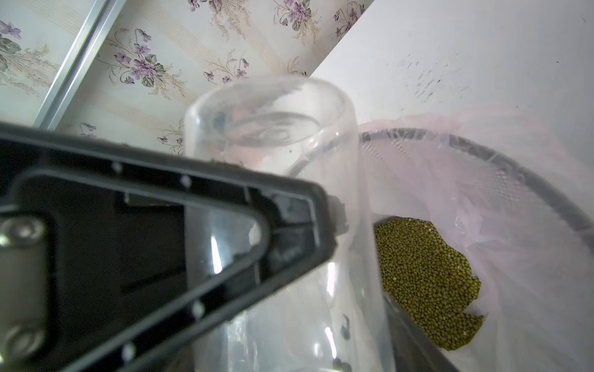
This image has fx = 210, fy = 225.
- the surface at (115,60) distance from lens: 42.2 cm
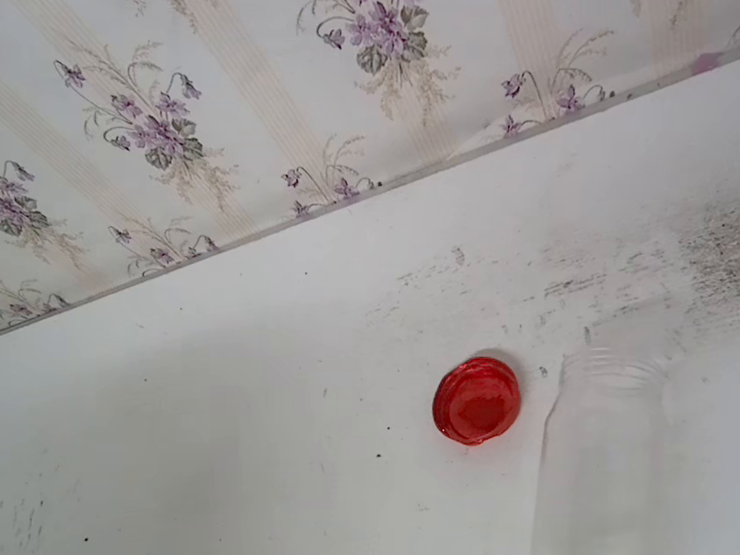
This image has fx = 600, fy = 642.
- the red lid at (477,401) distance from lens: 42.9 cm
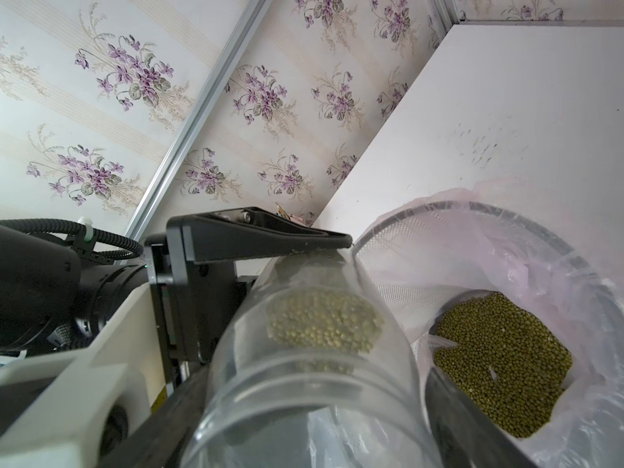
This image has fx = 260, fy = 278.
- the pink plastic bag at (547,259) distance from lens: 18.3 cm
